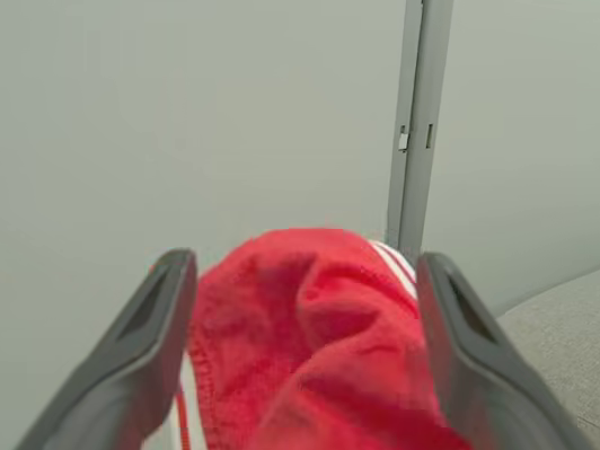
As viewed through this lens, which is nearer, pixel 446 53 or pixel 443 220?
pixel 446 53

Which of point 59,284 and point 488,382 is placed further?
point 59,284

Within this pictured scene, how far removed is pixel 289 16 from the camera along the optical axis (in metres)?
0.586

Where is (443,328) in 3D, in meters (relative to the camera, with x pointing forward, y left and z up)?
(0.088, -0.023, -0.017)

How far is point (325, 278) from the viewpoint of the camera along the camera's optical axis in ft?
0.441

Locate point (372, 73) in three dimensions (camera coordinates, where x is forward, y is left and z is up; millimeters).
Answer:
(682, -90, 186)

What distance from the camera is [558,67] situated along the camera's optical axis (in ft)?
2.883

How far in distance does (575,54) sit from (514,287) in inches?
16.23

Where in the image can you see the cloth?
[335,437]

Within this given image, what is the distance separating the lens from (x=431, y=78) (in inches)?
29.17

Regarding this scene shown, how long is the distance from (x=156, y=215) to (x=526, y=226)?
0.683 metres

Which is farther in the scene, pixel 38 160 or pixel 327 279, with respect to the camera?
pixel 38 160

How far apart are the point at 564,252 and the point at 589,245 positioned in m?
0.089

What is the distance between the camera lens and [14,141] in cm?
46.7

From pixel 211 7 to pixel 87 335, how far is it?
35.4 centimetres

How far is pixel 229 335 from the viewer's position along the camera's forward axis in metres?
0.147

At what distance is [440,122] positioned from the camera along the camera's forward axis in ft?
2.536

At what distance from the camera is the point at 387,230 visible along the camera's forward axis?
2.557 ft
